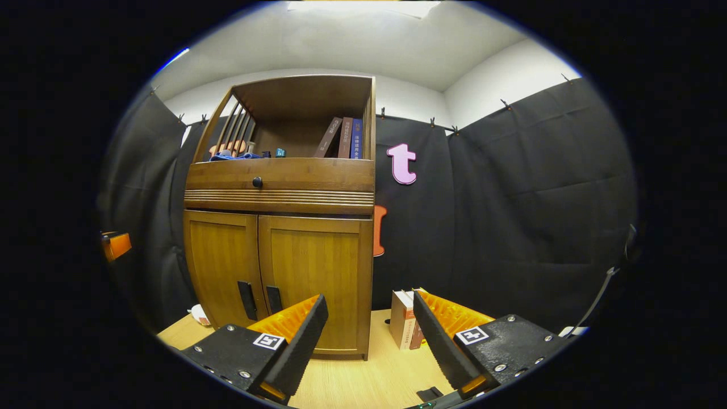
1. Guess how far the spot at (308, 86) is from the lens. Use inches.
about 22.7 in
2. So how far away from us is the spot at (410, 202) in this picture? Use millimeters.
about 1120 mm
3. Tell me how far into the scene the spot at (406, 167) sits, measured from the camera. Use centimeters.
about 113.9 cm
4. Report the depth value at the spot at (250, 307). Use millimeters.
about 355 mm
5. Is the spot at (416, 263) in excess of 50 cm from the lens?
yes
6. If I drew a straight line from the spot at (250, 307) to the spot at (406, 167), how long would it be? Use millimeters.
about 1157 mm
